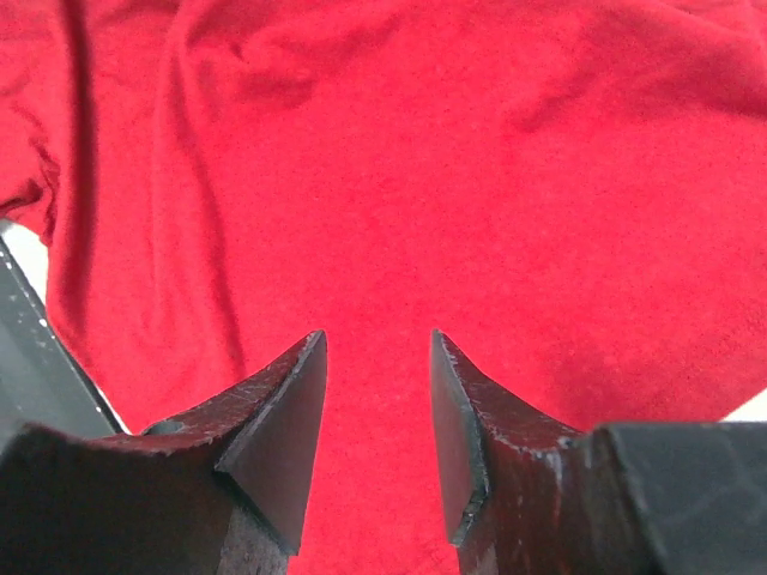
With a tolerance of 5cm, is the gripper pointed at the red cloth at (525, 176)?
No
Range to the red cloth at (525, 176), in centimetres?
Roughly 26.5cm.
